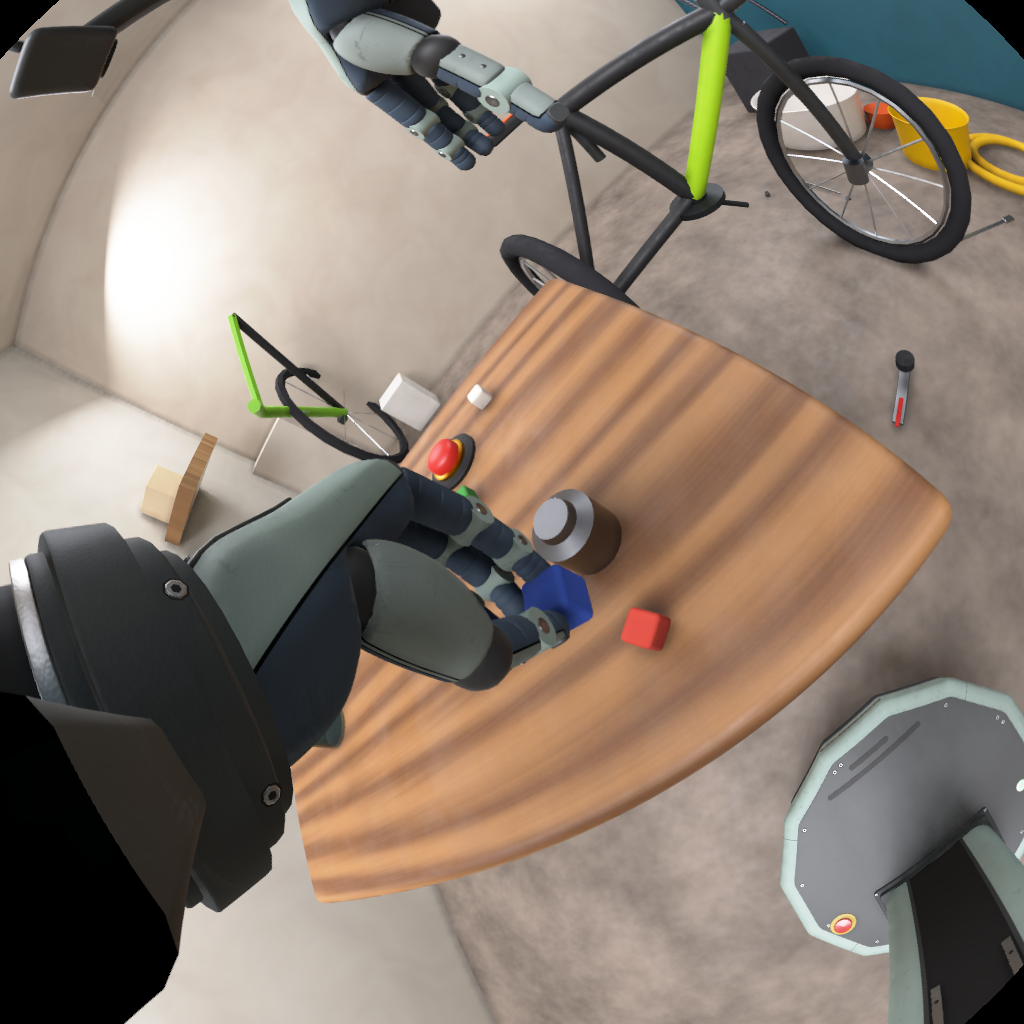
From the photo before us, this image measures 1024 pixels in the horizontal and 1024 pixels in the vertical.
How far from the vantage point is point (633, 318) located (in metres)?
0.321

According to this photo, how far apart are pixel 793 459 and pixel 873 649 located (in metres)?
0.825

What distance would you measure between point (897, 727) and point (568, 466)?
0.691 m

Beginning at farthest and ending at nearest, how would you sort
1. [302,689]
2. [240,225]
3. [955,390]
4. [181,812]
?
[240,225] > [955,390] > [302,689] > [181,812]

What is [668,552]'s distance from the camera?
231 mm

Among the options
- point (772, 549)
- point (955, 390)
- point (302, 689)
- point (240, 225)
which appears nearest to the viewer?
point (302, 689)

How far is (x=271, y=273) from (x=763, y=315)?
2385 millimetres

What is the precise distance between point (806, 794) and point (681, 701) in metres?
0.609

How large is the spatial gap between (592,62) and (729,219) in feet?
5.295

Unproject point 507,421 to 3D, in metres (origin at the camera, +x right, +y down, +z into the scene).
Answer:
(-0.004, -0.088, 0.396)

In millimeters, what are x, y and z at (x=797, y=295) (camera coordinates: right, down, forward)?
(938, -712, 995)

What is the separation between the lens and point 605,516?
0.820 ft

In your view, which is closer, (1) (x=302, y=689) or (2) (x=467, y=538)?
(1) (x=302, y=689)

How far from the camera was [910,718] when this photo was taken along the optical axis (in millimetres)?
374

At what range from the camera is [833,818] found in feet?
1.289

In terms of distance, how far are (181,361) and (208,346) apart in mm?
211

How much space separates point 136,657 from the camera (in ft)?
0.094

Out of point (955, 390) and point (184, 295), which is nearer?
point (955, 390)

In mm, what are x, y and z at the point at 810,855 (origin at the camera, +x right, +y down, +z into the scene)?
(501, 576, 384)

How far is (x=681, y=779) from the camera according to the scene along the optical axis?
0.180 meters

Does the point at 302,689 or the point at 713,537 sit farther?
the point at 713,537

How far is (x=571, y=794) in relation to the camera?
211 millimetres

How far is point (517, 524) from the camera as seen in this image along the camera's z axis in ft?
1.093
